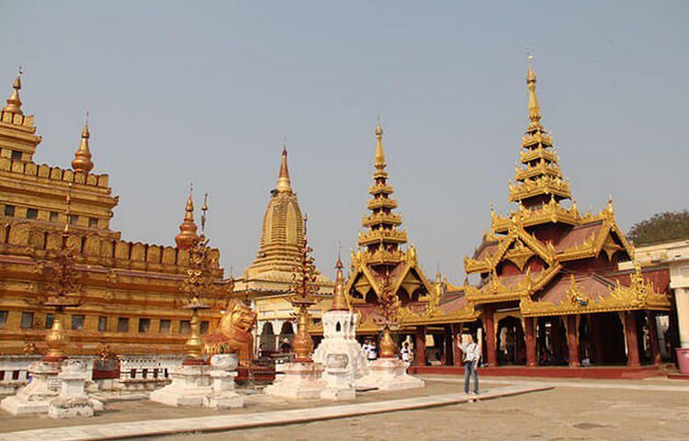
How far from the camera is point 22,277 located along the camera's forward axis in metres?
24.6

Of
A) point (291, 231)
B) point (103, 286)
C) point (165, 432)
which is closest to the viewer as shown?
point (165, 432)

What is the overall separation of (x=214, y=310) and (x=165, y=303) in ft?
9.19

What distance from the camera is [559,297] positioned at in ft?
82.3

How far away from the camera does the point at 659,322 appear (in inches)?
1320

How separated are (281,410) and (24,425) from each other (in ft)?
17.1

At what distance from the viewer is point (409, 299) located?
37.2 metres

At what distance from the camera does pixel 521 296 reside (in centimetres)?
2547

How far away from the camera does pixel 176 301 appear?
1139 inches

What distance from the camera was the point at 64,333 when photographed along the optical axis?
14.7 metres

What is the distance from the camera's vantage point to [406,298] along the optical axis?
37156 millimetres

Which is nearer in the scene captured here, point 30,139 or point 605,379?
point 605,379

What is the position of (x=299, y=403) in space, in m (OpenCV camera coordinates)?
(-1.17, 4.72, 14.84)

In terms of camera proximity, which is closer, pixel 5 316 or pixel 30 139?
pixel 5 316

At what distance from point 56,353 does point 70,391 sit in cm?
236

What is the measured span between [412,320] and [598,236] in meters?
10.2

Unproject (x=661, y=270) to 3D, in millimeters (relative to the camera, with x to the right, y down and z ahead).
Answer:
(13946, 2200, 25328)

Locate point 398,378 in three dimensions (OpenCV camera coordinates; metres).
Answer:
(1.88, 5.52, 20.20)

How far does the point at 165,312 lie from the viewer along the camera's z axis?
93.3ft

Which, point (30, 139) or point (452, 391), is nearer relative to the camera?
point (452, 391)

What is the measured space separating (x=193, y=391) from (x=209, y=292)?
1577cm

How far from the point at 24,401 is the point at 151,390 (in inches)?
288

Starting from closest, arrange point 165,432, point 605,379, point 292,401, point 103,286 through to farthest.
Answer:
point 165,432
point 292,401
point 605,379
point 103,286
